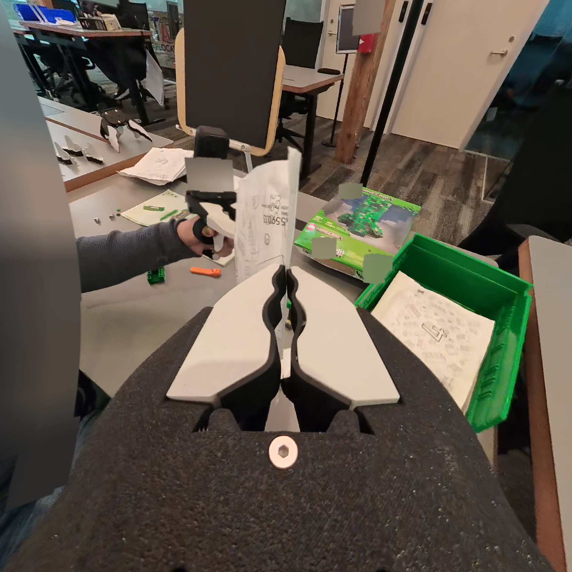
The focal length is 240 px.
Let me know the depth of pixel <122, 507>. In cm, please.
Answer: Around 4 cm.
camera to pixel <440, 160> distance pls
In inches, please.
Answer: Around 111 in.
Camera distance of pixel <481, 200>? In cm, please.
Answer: Around 225 cm.
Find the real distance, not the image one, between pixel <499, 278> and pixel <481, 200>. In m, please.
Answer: Around 2.44 m.
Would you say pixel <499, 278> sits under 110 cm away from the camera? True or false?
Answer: True.
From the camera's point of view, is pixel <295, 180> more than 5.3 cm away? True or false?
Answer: True.
